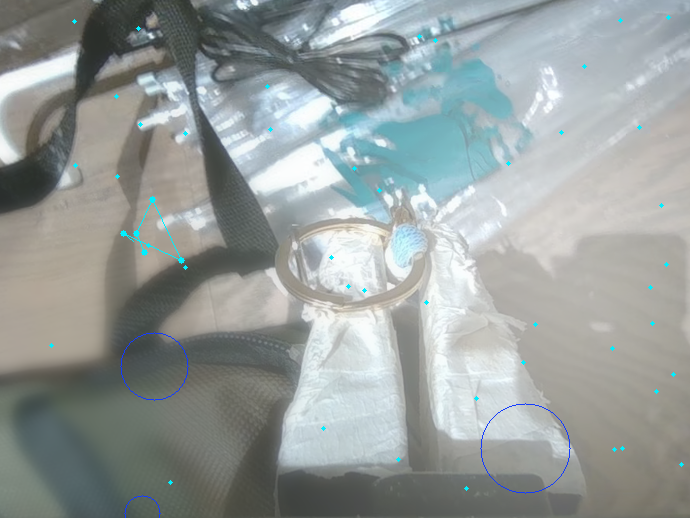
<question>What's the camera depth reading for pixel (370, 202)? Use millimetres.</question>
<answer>Around 283 mm.</answer>
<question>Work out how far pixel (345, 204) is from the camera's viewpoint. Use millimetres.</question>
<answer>Roughly 287 mm from the viewpoint.</answer>
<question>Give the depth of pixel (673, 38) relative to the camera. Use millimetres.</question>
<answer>Maybe 245 mm.</answer>
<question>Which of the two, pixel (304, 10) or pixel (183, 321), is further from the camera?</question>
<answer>Pixel (183, 321) is further away.</answer>
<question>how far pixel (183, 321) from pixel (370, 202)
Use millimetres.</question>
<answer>It comes to 143 mm.</answer>
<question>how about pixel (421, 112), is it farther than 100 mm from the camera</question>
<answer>yes</answer>
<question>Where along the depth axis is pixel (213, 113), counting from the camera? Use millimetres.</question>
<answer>Its depth is about 292 mm.</answer>
